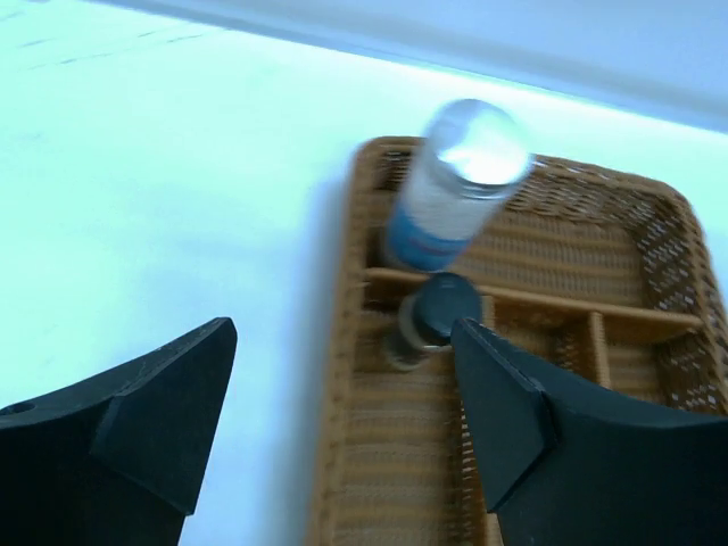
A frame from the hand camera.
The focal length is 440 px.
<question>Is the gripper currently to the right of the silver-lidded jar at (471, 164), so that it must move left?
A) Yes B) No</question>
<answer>B)</answer>
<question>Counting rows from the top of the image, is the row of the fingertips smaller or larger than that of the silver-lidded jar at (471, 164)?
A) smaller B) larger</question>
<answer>B)</answer>
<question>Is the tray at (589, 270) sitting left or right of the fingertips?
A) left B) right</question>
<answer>B)</answer>
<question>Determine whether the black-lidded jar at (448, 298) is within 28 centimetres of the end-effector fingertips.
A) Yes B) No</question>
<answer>A)</answer>
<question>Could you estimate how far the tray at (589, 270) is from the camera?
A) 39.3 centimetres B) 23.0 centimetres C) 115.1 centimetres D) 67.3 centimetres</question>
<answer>A)</answer>
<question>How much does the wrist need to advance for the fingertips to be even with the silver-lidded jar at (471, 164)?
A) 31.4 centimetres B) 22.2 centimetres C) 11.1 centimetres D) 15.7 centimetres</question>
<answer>C)</answer>
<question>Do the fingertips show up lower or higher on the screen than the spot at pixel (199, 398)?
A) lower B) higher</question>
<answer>B)</answer>
